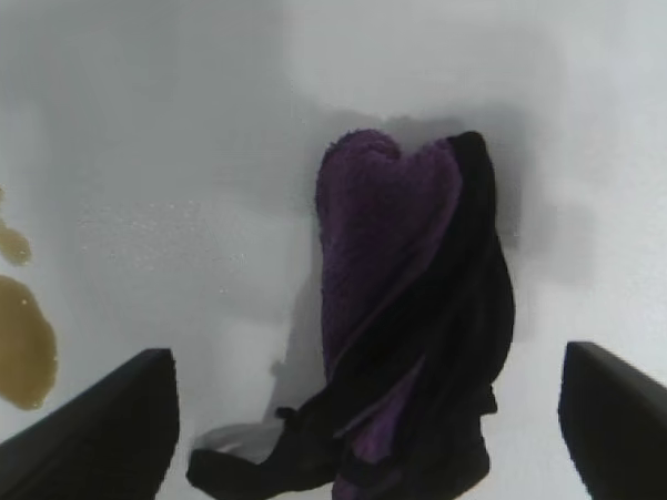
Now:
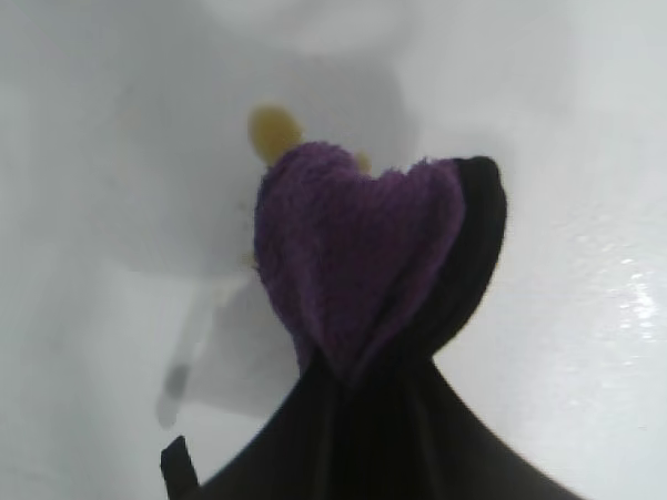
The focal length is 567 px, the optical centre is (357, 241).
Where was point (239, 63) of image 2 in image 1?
out of view
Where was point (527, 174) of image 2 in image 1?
[97, 169]
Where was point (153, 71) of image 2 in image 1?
out of view
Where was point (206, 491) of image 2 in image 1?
on the gripper
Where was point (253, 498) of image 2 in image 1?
on the gripper
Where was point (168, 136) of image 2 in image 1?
out of view
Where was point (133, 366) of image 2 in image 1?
out of view
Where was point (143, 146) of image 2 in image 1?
out of view
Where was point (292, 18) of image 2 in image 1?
out of view
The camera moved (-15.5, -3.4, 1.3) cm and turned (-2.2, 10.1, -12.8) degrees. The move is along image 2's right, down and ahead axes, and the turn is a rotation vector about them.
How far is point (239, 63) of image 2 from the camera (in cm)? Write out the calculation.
Match in image 1: out of view, so can't triangulate
Depth by eye ≈ 15.7 cm
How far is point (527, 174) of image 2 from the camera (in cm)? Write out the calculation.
Match in image 1: (97, 169)
Lens distortion: small
Without the rotation = (97, 169) rotated by (2.2, -10.1, 12.8) degrees = (-9, 64)
Disparity in x = -9 − 527 = -536 px
Pixels from centre = -9 − 357 = -366 px
Depth = (focal length × move right − pixels from centre × move ahead) / disparity = (567 × (-15.5) − (-366) × 1.3) / (-536) = (-8788.5 − (-475.8)) / (-536) = -8312.7 / (-536) = 15.5 cm
